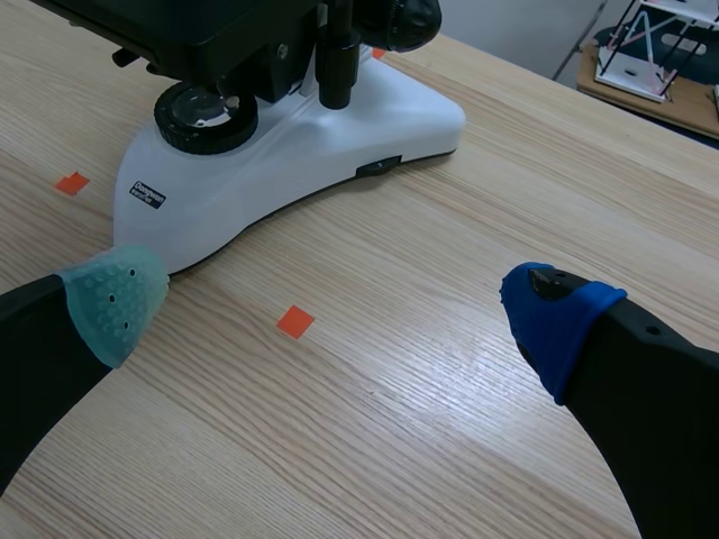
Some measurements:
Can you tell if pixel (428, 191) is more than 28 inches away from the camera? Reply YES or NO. NO
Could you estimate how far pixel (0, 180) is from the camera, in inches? Approximately 13.3 inches
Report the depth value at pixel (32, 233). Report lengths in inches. Approximately 12.4 inches
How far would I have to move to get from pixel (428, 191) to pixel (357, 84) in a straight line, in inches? Approximately 4.1 inches
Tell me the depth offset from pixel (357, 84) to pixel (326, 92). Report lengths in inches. Approximately -2.2 inches
